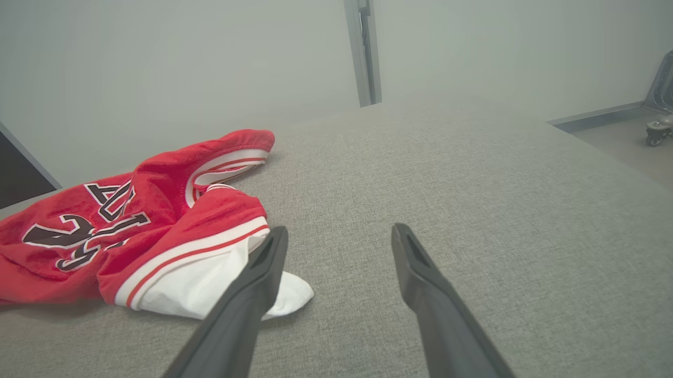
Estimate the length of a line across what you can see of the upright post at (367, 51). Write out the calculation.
Real size ≈ 6.5 cm
Opposite edges: (351, 53), (377, 50)
Size in pixels = √((377 - 351)² + (53 - 50)²) = 26 px
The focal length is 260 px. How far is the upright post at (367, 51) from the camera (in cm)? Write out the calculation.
Distance from the camera = focal length × real size / size in pixels = 260 × 6.5 / 26 = 65.0 cm
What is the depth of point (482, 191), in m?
0.22
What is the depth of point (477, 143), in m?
0.28
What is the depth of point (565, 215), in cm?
18.6
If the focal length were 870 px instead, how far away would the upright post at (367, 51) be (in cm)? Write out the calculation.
Distance from the camera = focal length × real size / size in pixels = 870 × 6.5 / 26 = 217.5 cm
